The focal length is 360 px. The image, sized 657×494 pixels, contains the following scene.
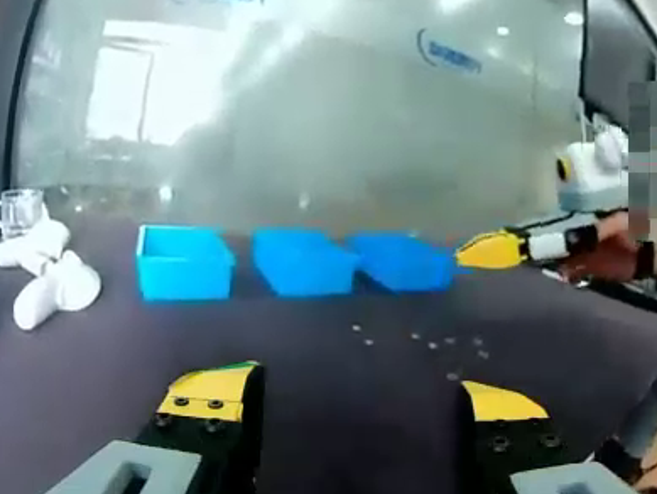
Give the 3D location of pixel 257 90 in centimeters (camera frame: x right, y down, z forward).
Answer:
(-15.5, -32.5, 69.6)

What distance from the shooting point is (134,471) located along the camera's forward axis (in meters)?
0.060

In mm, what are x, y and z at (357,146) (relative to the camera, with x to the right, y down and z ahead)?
(66, -238, 824)

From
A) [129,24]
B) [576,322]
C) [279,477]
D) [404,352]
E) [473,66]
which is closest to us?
[279,477]

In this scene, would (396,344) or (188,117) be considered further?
(188,117)

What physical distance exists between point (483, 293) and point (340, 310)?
0.879 feet

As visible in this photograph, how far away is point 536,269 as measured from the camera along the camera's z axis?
74.4cm

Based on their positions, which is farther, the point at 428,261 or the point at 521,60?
the point at 521,60

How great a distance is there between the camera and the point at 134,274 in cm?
44.1

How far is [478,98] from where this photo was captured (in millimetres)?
931

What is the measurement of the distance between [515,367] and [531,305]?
226 millimetres

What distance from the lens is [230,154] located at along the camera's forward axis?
0.717 metres

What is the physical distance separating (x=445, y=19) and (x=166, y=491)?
1.074 meters

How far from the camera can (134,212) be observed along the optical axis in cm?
67.0

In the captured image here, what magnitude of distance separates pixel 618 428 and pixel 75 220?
90.9 centimetres

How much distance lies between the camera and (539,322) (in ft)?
1.444

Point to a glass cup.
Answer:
[16,210]

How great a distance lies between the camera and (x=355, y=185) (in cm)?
85.2
